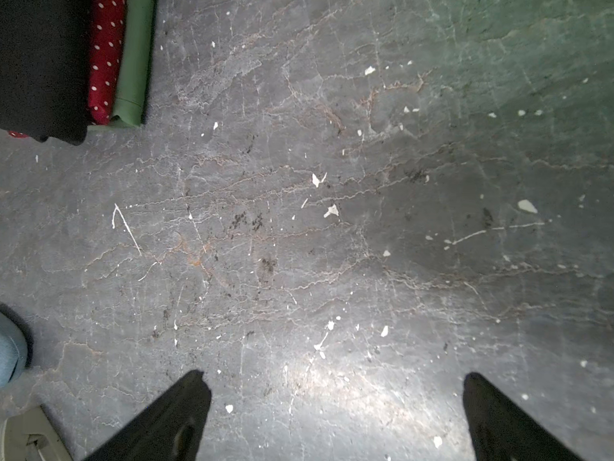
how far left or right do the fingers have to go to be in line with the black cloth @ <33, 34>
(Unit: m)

Left by 0.244 m.

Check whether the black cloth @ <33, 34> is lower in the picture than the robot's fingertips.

No.

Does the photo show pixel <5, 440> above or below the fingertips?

Below.

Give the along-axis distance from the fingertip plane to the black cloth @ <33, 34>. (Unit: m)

0.187 m.

